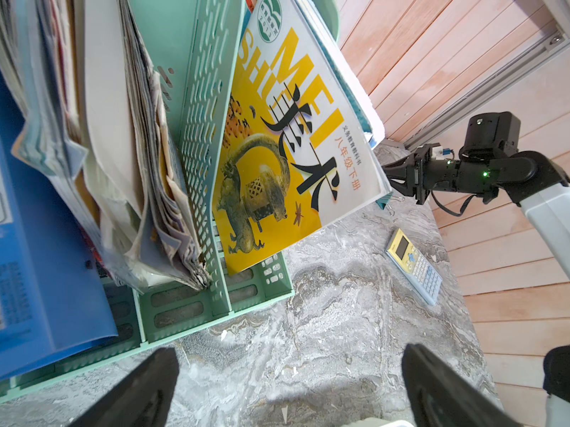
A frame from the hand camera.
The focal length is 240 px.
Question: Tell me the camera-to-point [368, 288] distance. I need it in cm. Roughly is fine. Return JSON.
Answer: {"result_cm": 47}

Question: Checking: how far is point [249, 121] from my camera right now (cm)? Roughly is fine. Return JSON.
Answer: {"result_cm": 26}

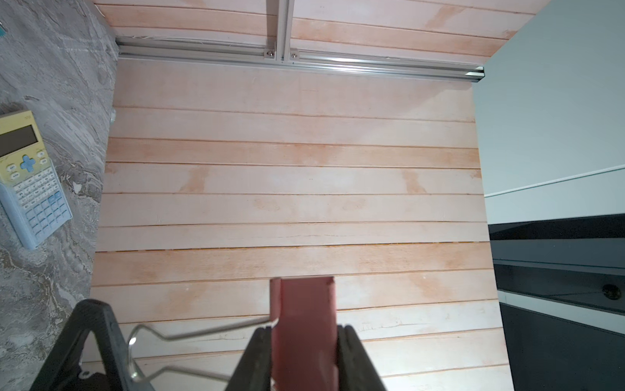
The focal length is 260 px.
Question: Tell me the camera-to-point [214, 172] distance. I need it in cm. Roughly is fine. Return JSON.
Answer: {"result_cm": 58}

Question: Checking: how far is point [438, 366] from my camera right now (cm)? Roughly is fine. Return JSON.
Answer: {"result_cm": 63}

